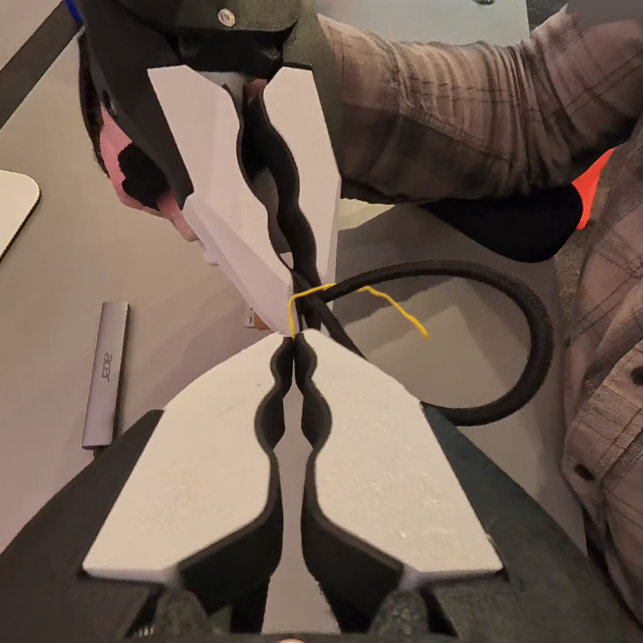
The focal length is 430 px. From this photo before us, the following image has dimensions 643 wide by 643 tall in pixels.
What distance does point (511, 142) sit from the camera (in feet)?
1.230

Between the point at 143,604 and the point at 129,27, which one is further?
the point at 129,27

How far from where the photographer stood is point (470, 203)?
1.434 ft

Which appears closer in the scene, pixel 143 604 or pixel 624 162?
pixel 143 604

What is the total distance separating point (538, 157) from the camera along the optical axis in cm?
39.5

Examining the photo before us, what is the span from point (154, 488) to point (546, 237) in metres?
0.439

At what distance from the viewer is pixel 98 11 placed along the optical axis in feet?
0.460

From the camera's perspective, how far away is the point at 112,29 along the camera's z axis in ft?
0.463

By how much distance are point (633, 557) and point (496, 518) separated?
29.1 centimetres

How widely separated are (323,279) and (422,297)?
0.830 feet

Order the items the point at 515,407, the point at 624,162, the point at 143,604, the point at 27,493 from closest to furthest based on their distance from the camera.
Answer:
the point at 143,604 < the point at 515,407 < the point at 27,493 < the point at 624,162

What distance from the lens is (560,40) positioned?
13.98 inches

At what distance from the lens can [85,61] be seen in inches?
7.90

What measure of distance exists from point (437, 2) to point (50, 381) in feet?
2.346

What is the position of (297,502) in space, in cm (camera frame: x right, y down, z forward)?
(-1.8, 12.9, 28.4)

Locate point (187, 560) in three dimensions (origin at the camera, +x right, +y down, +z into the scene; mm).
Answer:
(-20, 36, 59)

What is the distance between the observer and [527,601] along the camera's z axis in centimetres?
5.7

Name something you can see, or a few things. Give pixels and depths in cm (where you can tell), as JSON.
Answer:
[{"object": "thin yellow tie", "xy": [409, 316]}, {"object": "grey hub", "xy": [107, 373], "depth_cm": 30.9}, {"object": "desk", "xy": [17, 497], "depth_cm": 26.1}]
